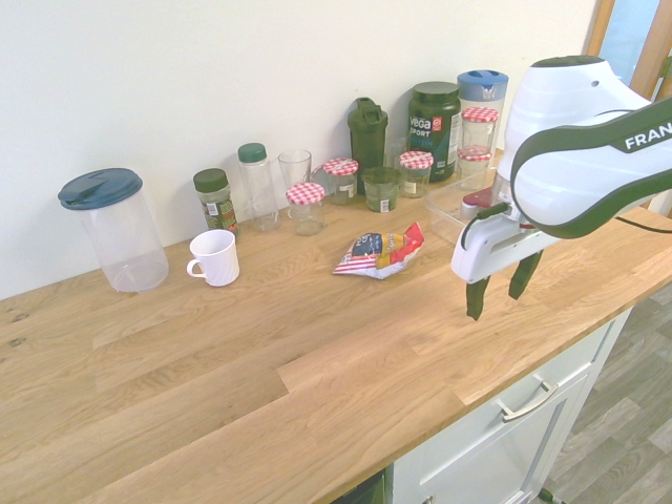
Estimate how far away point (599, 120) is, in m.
0.366
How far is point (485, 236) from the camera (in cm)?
49.0
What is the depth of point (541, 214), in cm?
37.1
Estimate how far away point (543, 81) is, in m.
0.420
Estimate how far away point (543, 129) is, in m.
0.435
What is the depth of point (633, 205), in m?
0.363
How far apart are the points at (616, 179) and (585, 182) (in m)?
0.021
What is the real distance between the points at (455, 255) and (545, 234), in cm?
14.0
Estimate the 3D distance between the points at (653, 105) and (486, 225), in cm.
22.1
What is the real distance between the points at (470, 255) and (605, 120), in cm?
19.7
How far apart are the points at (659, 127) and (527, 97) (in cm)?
16.7
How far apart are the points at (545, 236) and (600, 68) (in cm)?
22.7
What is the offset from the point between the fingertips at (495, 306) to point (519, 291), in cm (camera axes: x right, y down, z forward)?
3.8, -2.2, 0.2
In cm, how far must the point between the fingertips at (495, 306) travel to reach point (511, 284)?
4.6
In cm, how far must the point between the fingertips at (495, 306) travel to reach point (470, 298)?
6.4
